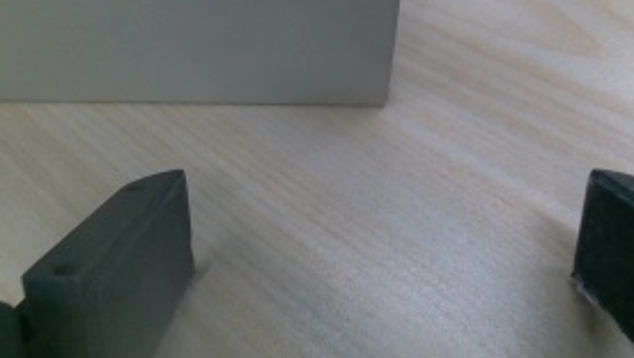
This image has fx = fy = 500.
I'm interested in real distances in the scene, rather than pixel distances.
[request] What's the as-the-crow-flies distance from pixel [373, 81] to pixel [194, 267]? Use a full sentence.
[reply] As the crow flies, pixel [373, 81] to pixel [194, 267] is 6.0 cm.
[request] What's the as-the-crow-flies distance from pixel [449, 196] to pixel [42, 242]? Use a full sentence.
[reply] As the crow flies, pixel [449, 196] to pixel [42, 242] is 9.3 cm.
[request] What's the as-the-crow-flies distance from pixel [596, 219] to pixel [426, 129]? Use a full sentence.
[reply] As the crow flies, pixel [596, 219] to pixel [426, 129] is 4.9 cm.
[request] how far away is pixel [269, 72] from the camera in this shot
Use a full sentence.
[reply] Pixel [269, 72] sits 12.0 cm from the camera.
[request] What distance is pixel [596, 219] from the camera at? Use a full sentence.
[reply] From the viewpoint of this photo, pixel [596, 219] is 8.4 cm away.
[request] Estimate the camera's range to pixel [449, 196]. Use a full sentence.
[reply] The camera depth at pixel [449, 196] is 11.5 cm.
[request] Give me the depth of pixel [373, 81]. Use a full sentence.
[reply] Seen from the camera, pixel [373, 81] lies at a depth of 12.0 cm.
